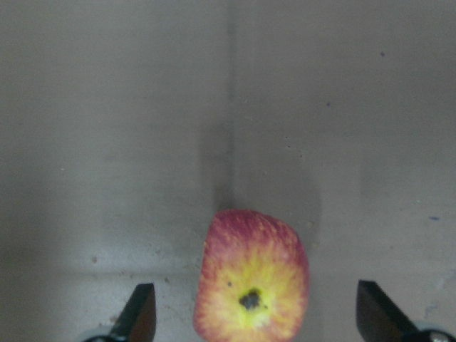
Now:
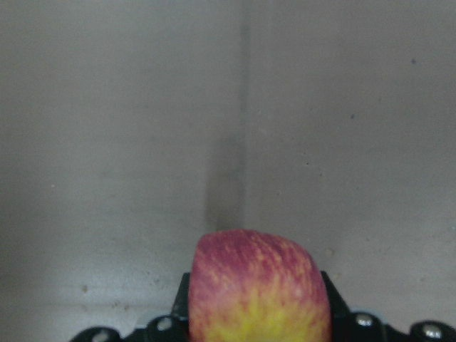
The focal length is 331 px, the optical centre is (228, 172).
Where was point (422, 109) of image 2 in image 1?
[390, 96]
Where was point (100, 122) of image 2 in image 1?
[104, 112]
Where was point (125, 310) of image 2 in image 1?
[131, 277]
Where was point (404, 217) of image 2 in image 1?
[374, 192]
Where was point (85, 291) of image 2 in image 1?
[94, 261]
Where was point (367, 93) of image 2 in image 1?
[341, 83]
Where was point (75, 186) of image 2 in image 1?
[83, 169]
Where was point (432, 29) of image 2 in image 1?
[399, 24]
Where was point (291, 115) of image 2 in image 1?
[274, 104]
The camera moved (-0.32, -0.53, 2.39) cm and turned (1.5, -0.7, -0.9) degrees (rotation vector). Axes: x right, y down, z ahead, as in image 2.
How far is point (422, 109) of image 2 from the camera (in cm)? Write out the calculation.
Match in image 1: (390, 96)
Lens distortion: small
Corrected for the turn = (390, 96) rotated by (-1.5, 0.7, 0.9) degrees = (395, 107)
Disparity in x = 395 - 422 = -27 px
Pixels from centre = 395 - 228 = 167 px
Depth = (focal length * move right - pixels from centre * move ahead) / disparity = (331 * (-0.32) - 167 * 2.39) / (-27) = (-105.92 - 399.13) / (-27) = -505.05 / (-27) = 18.7 cm
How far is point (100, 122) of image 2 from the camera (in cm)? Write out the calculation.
Match in image 1: (104, 112)
Lens distortion: small
Corrected for the turn = (104, 112) rotated by (-1.5, 0.7, 0.9) degrees = (110, 119)
Disparity in x = 110 - 100 = 10 px
Pixels from centre = 110 - 228 = -118 px
Depth = (focal length * move right - pixels from centre * move ahead) / disparity = (331 * (-0.32) - (-118) * 2.39) / 10 = (-105.92 - (-282.02)) / 10 = 176.1 / 10 = 17.6 cm
